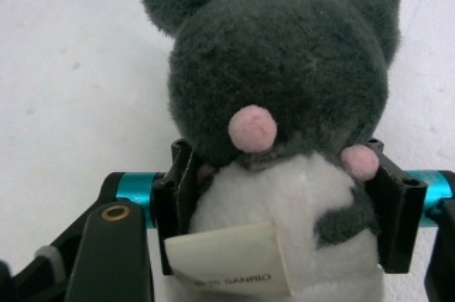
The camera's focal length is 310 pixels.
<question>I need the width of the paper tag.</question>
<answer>I'd estimate 1.4 cm.</answer>
